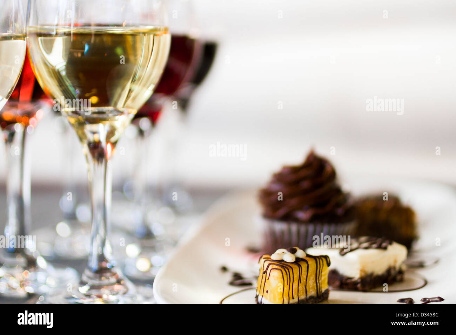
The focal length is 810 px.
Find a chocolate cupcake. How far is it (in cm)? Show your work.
Pixel: (304, 204)
Endpoints: (265, 231), (337, 183)
Size in the image = sqrt((337 - 265)**2 + (231 - 183)**2) = 87 px
Physical size ~ 5.0 cm
Depth = focal length * physical size / size in the image = 810 * 5.0 / 87 = 46.6 cm
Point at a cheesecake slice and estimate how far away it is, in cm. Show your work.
Pixel: (364, 263)
Endpoints: (306, 251), (404, 260)
Size in the image = sqrt((404 - 306)**2 + (260 - 251)**2) = 98 px
Physical size ~ 4.7 cm
Depth = focal length * physical size / size in the image = 810 * 4.7 / 98 = 38.8 cm
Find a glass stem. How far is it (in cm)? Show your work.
Pixel: (100, 204)
Endpoints: (100, 272), (101, 134)
Size in the image = sqrt((101 - 100)**2 + (272 - 134)**2) = 138 px
Physical size ~ 6.3 cm
Depth = focal length * physical size / size in the image = 810 * 6.3 / 138 = 37.0 cm
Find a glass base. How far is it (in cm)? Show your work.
Pixel: (118, 299)
Endpoints: (37, 301), (153, 294)
Size in the image = sqrt((153 - 37)**2 + (301 - 294)**2) = 116 px
Physical size ~ 5.2 cm
Depth = focal length * physical size / size in the image = 810 * 5.2 / 116 = 36.3 cm
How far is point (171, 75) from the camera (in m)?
0.483
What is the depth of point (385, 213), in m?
0.497
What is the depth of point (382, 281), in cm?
38.7
